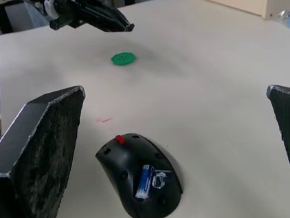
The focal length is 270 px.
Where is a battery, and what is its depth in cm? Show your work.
Pixel: (145, 181)
Opposite edges: (140, 199), (149, 165)
Span in the image = √((149 − 140)² + (199 − 165)²) = 35 px
Physical span ≈ 3.1 cm
Depth = focal length × physical span / span in the image = 270 × 3.1 / 35 = 23.9 cm
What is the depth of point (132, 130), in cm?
34.4
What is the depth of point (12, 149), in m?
0.06
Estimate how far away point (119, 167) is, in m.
0.26
